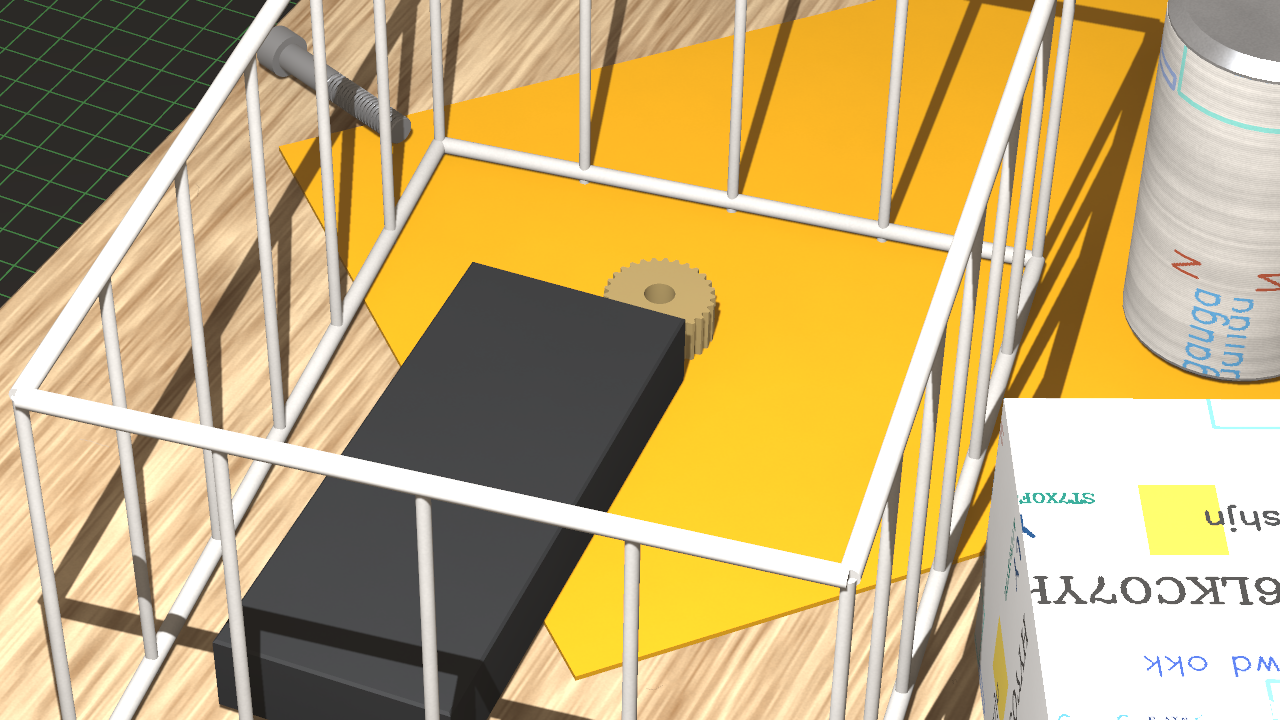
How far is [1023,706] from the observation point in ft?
2.620

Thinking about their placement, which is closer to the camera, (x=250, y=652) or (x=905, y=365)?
(x=250, y=652)

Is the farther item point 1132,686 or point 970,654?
point 970,654

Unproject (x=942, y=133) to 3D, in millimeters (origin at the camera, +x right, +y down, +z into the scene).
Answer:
(102, -77, 1074)

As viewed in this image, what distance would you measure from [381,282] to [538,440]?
4.60 inches

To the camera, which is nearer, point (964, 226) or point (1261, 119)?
point (964, 226)

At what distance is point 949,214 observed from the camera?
1.042 meters

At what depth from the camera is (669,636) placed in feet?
2.947

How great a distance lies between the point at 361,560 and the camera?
2.893ft

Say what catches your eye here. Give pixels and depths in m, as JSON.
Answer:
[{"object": "box", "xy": [474, 417], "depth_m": 0.926}]

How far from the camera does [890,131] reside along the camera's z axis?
3.281ft

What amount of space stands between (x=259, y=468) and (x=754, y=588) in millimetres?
152

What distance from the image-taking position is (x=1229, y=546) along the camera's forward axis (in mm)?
798

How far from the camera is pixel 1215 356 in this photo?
3.188 ft

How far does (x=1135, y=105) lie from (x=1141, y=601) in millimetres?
341

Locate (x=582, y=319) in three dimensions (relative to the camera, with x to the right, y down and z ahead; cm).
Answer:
(-1.7, -1.2, 95.9)

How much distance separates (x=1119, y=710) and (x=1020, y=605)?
0.184 feet

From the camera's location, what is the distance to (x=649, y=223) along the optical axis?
1.036m
